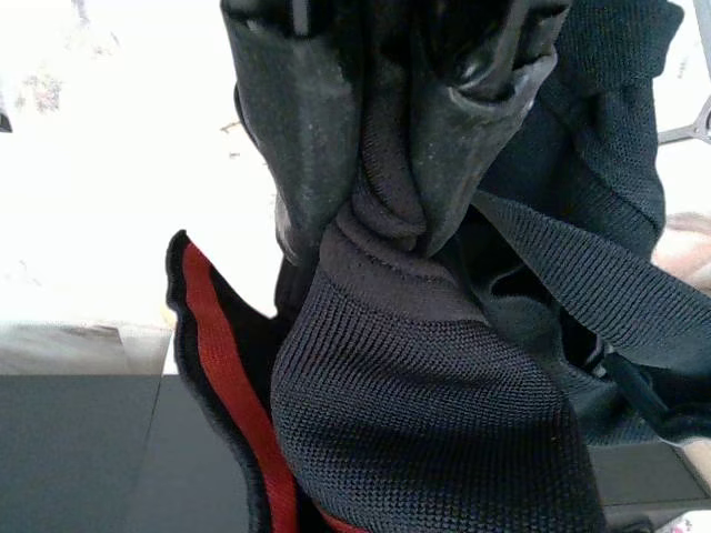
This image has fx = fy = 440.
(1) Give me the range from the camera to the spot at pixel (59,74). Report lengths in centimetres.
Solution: 69.8 cm
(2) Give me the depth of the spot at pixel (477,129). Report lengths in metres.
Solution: 0.058 m
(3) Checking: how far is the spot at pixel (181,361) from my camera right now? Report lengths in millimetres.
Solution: 83 mm
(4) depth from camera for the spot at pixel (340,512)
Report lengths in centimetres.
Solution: 6.6 cm
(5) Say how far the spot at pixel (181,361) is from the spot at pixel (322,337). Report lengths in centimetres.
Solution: 3.0 cm
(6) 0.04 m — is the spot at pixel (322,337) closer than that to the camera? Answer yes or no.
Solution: No
